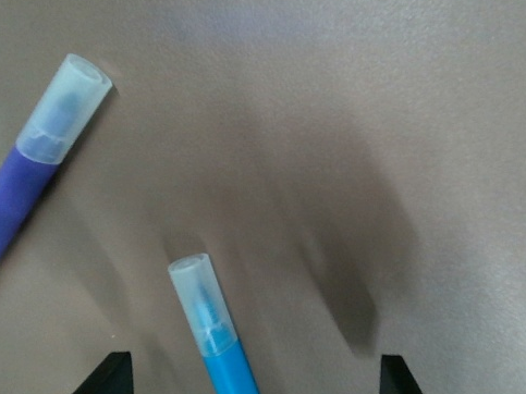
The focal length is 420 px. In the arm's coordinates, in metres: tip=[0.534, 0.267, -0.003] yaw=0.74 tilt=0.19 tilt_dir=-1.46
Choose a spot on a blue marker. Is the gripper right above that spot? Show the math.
Blue marker: pixel (232, 385)
Going straight down, the gripper lands at: (262, 359)
Offset right in the image ≈ -0.010 m
Offset up in the image ≈ -0.005 m
Image right, in the arm's axes = (cos(yaw), sin(yaw)) = (cos(0.74), sin(0.74)) = (0.738, 0.674)
Image up, in the arm's axes = (-sin(yaw), cos(yaw)) = (-0.674, 0.738)
Move = offset right × image right + offset up × image up = -0.010 × (0.738, 0.674) + (-0.005) × (-0.674, 0.738) = (-0.004, -0.010) m
Goal = tip + move = (0.534, 0.267) + (-0.004, -0.010) = (0.530, 0.257) m
Distance to move = √((-0.004)² + (-0.010)²) = 0.011 m
Lined up (within 0.02 m)? 0.011 < 0.02, so yes
